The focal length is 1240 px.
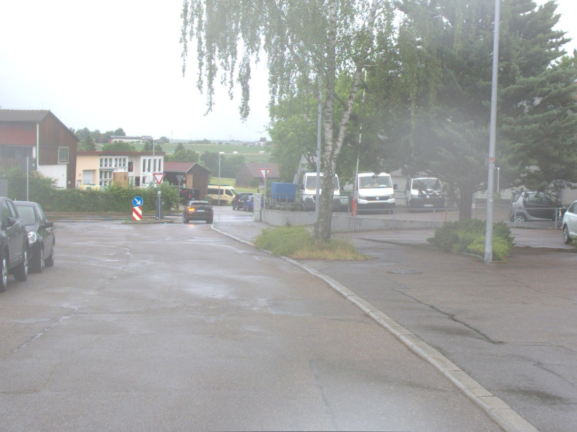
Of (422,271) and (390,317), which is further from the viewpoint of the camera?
(422,271)

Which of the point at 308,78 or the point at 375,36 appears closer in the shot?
the point at 375,36

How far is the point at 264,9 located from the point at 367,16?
3386 millimetres

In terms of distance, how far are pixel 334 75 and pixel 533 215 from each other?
80.8 ft

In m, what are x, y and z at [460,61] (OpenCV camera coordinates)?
(4.67, -4.18, 33.52)

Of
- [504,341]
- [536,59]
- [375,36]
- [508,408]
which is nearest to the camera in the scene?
[508,408]

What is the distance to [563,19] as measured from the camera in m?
33.8

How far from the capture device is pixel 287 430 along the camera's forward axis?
27.6ft

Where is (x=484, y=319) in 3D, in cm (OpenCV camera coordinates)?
(253, 133, 1593)

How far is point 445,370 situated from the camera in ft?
36.2

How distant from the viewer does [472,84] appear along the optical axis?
33.4m

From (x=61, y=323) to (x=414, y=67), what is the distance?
641 inches

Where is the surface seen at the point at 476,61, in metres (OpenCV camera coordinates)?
(5.09, -4.17, 33.38)

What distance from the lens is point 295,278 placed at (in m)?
24.9

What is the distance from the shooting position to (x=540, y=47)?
33002 mm

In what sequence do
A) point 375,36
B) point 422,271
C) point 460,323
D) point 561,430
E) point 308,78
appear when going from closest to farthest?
1. point 561,430
2. point 460,323
3. point 422,271
4. point 375,36
5. point 308,78

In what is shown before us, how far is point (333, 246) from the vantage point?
32.6 meters

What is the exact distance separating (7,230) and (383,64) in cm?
1425

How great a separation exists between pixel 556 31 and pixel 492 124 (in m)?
3.16

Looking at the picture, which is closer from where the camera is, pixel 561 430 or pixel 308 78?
pixel 561 430

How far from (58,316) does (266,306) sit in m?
3.48

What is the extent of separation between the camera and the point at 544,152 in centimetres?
3309

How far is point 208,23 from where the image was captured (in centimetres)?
3300
